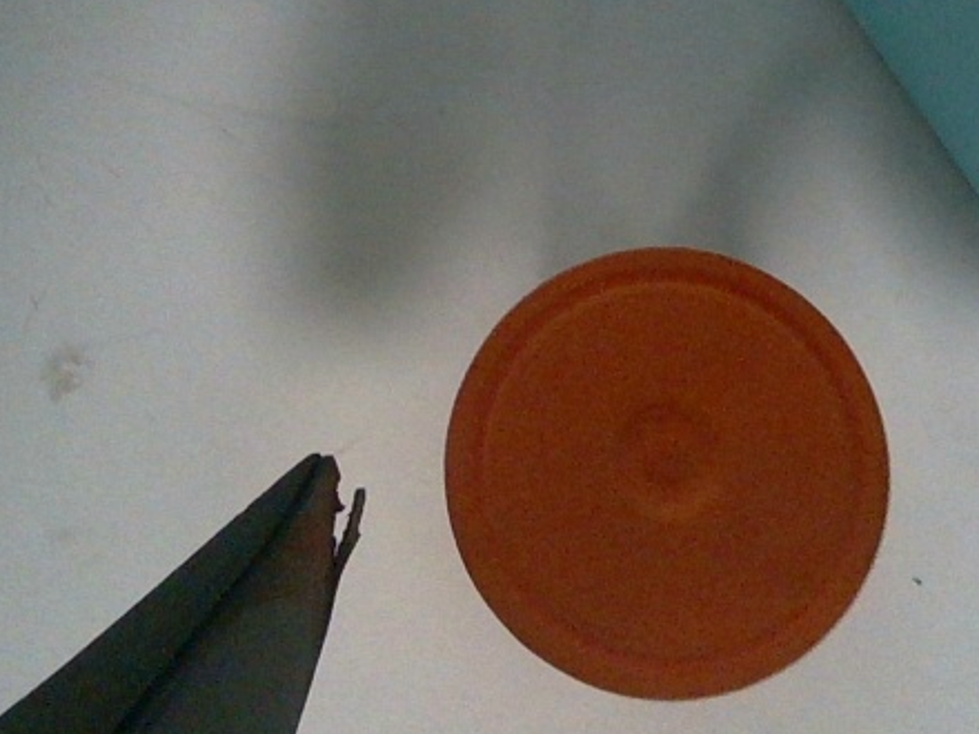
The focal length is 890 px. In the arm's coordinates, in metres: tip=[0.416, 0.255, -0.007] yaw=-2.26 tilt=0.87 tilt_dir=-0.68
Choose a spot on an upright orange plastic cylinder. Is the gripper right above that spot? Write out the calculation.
Upright orange plastic cylinder: at (668, 472)
Spot straight below the gripper: (660, 462)
Offset right in the image ≈ 0.001 m
Offset up in the image ≈ -0.002 m
Image right, in the arm's axes = (cos(yaw), sin(yaw)) = (cos(-2.26), sin(-2.26)) = (-0.636, -0.772)
Image up, in the arm's axes = (-sin(yaw), cos(yaw)) = (0.772, -0.636)
Move = offset right × image right + offset up × image up = 0.001 × (-0.636, -0.772) + (-0.002) × (0.772, -0.636) = (-0.002, 0.001) m
New position = tip + move = (0.416, 0.255) + (-0.002, 0.001) = (0.414, 0.256) m
Length of the move = √((-0.002)² + 0.001²) = 0.002 m
Lined up (within 0.02 m)? 0.002 < 0.02, so yes
